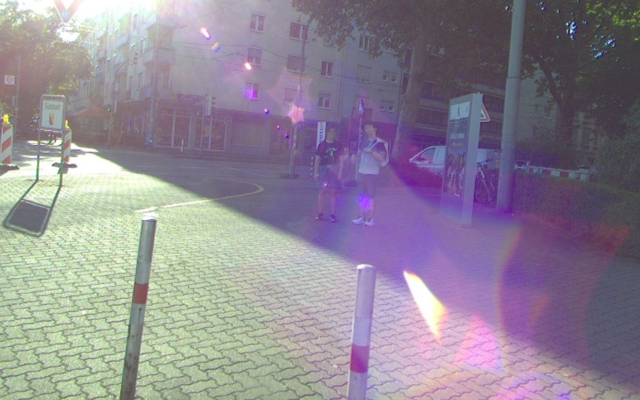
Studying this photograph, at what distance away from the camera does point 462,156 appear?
10.2 metres

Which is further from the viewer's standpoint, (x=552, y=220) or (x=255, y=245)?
(x=552, y=220)

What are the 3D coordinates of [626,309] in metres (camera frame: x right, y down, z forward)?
(3.10, 1.07, 5.64)

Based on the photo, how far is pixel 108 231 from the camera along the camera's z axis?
710 cm

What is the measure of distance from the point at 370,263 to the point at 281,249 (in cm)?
116

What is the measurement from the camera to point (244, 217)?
31.1 feet

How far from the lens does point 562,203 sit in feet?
34.6

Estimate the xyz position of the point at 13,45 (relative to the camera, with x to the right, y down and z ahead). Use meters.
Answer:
(-22.80, -11.07, 39.07)

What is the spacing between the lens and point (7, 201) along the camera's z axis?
8.84 m

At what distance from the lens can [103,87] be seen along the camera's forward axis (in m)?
64.0

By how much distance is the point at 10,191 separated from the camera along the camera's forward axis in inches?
391

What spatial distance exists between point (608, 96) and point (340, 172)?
48.9 ft

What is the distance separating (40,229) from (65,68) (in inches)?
1409

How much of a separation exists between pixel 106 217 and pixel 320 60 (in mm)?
41367

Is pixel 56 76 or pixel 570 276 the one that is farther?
pixel 56 76

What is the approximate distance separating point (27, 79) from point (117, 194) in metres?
36.6

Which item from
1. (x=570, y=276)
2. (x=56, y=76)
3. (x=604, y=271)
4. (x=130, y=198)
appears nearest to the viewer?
(x=570, y=276)

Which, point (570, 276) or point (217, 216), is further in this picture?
point (217, 216)

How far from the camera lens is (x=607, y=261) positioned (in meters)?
8.13

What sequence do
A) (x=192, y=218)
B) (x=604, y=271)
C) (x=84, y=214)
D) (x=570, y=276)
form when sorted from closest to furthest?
(x=570, y=276) → (x=604, y=271) → (x=84, y=214) → (x=192, y=218)

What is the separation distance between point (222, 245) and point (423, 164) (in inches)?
754

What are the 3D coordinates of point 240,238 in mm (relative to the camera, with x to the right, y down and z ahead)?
(-1093, 503, 7449)

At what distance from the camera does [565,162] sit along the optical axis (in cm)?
1307
